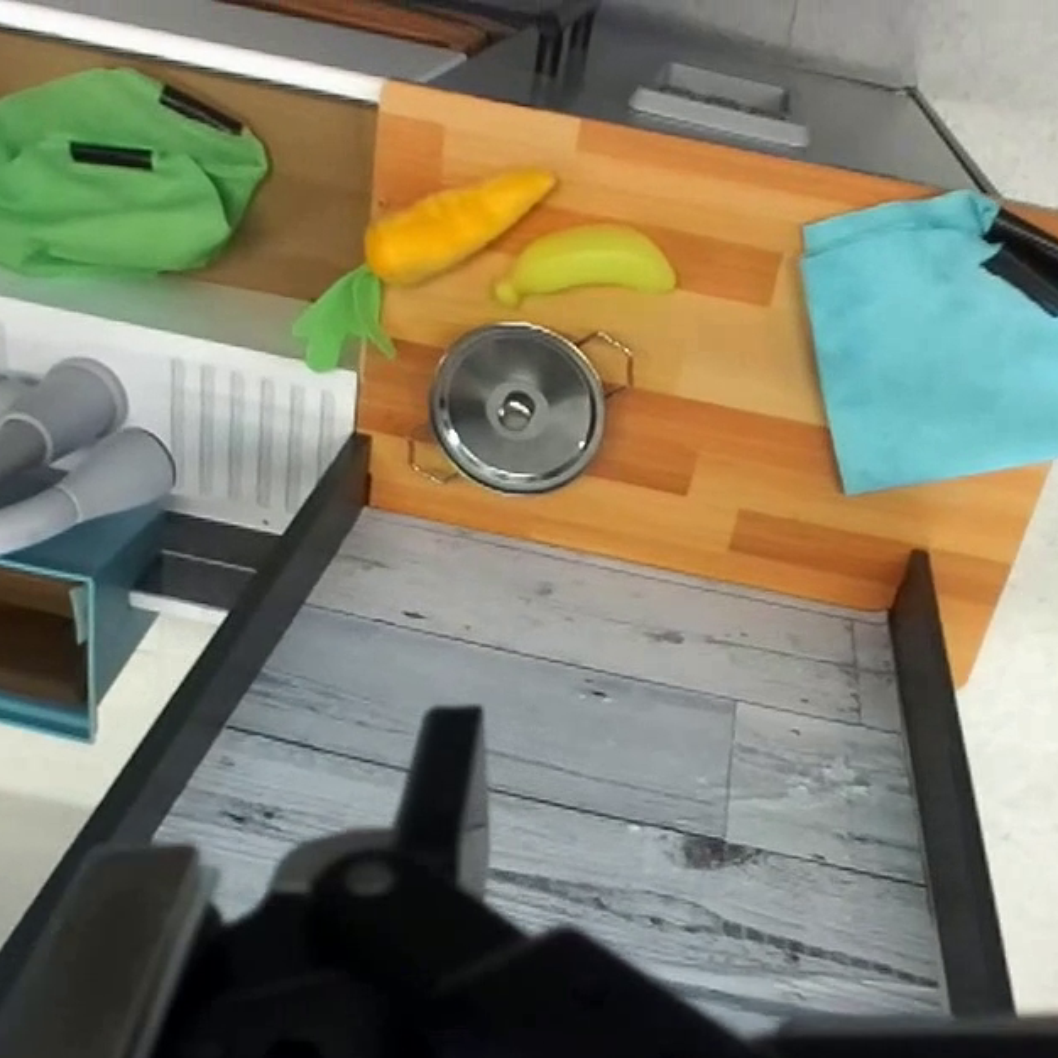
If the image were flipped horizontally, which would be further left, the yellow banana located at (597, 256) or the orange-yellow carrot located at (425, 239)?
the yellow banana

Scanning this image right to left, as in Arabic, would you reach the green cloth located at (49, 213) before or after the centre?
after

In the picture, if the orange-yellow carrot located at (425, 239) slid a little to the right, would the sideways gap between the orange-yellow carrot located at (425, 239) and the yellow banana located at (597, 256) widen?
no

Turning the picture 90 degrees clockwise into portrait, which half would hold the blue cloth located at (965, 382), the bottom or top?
bottom

